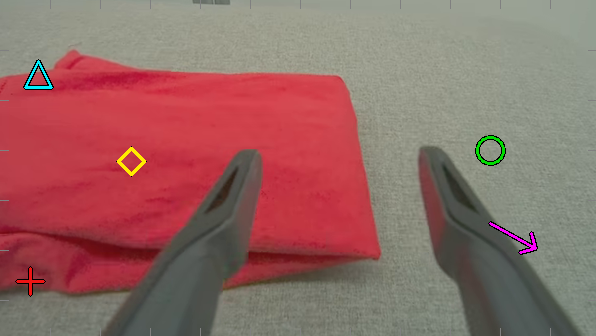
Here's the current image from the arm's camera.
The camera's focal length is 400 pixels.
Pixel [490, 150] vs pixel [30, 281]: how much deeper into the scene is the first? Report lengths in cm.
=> 6.9
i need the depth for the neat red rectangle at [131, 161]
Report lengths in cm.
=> 20.6
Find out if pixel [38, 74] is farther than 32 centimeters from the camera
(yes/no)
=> No.
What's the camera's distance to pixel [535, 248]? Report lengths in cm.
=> 20.8
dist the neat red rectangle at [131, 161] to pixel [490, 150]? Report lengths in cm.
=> 22.0
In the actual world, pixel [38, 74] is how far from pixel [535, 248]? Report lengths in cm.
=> 30.5
